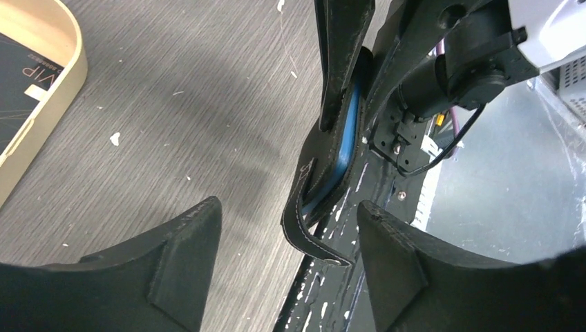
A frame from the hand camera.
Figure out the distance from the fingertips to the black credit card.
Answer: 0.207 meters
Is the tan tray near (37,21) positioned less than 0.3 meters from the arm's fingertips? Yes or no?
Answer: yes
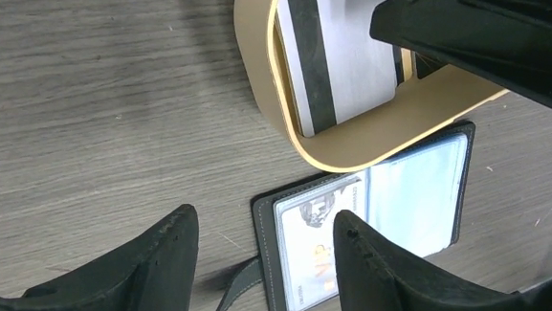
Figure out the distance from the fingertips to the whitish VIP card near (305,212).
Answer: 0.090 meters
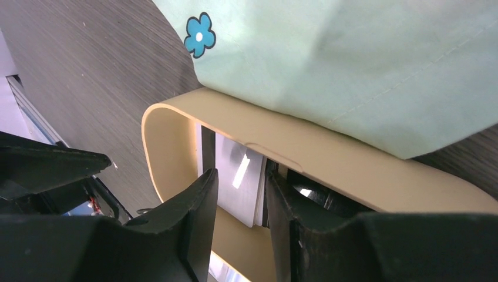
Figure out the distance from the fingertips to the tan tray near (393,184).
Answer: 0.082 meters
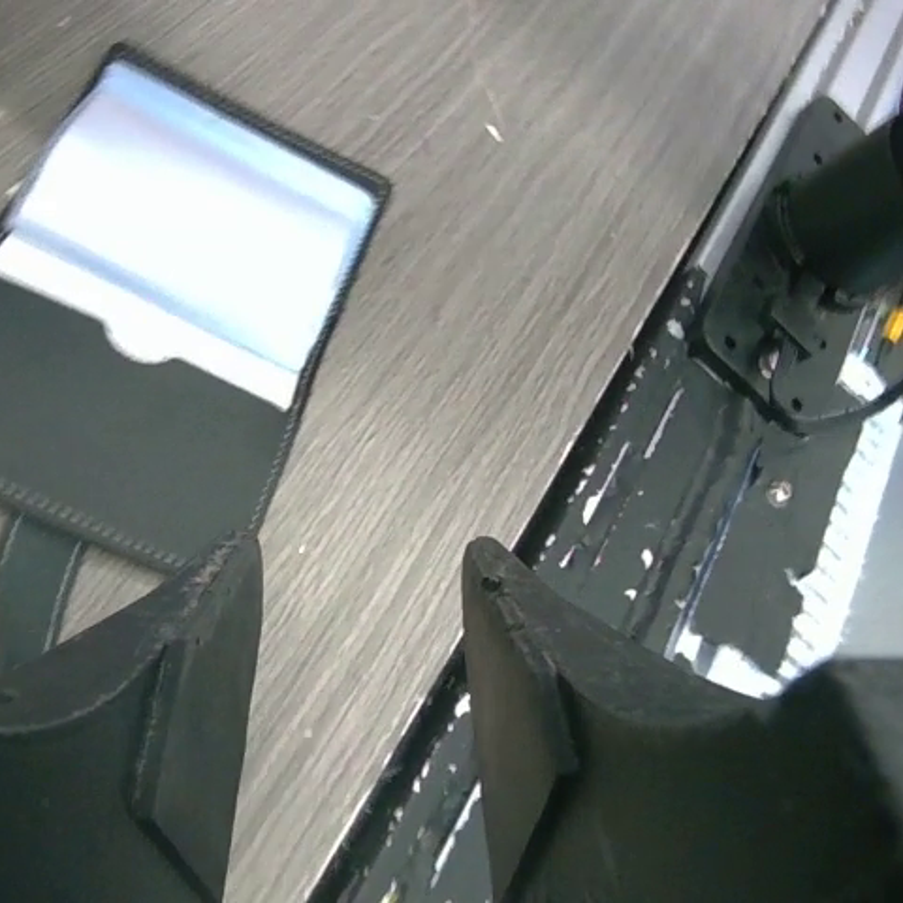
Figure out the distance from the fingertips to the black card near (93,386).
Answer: 0.111 meters
